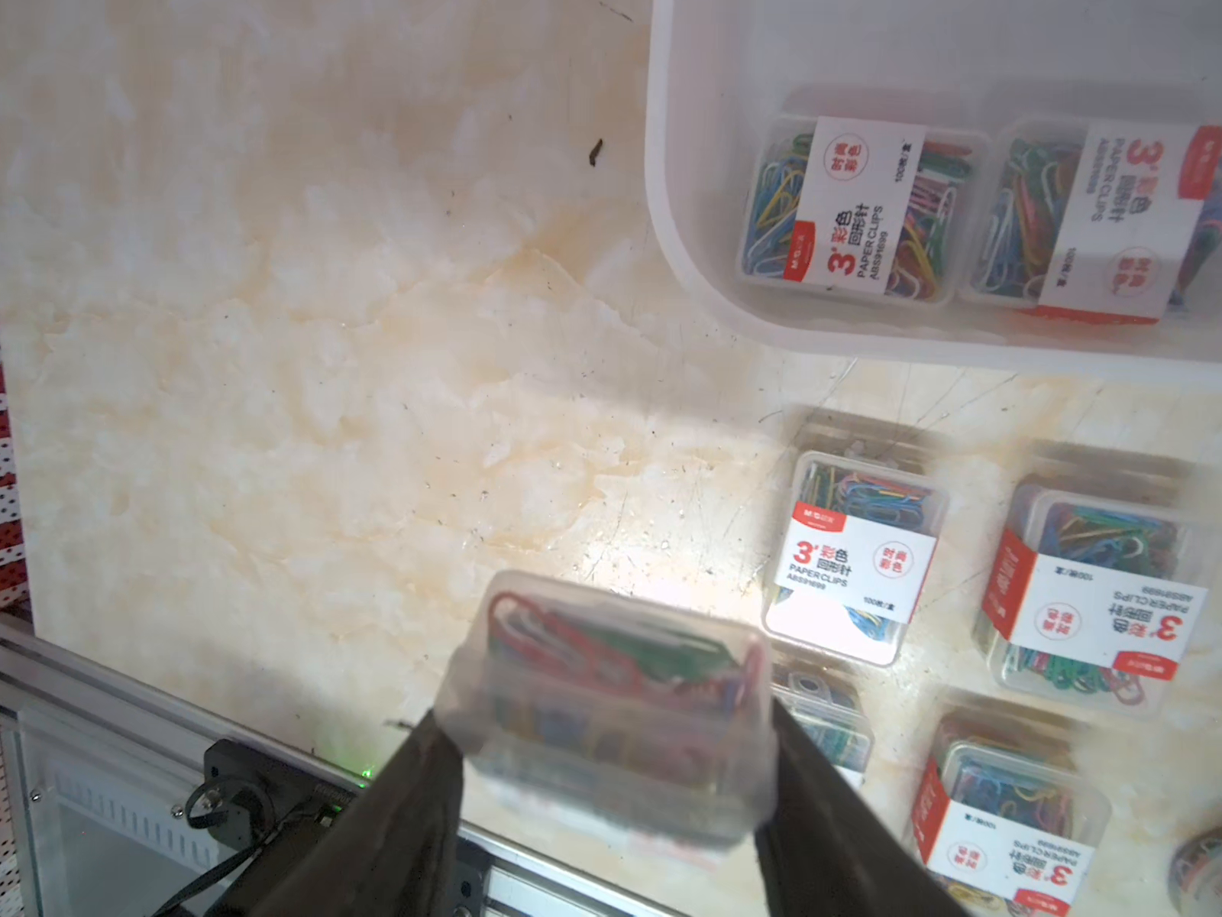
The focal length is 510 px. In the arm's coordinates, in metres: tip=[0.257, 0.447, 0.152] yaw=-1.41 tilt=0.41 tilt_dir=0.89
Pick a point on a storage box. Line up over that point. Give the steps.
Storage box: at (667, 234)
Where the gripper would land: (602, 743)
Error right in the image ≈ -0.002 m
Error up in the image ≈ 0.099 m
Image right, in the arm's axes = (cos(yaw), sin(yaw)) = (cos(-1.41), sin(-1.41)) = (0.160, -0.987)
Image up, in the arm's axes = (-sin(yaw), cos(yaw)) = (0.987, 0.160)
Move = error right × image right + error up × image up = -0.002 × (0.160, -0.987) + 0.099 × (0.987, 0.160) = (0.097, 0.018) m
Target = tip + move = (0.257, 0.447) + (0.097, 0.018) = (0.354, 0.465) m
Length of the move = √(0.097² + 0.018²) = 0.099 m
Already lined up (within 0.02 m)? 0.099 ≥ 0.02, so no
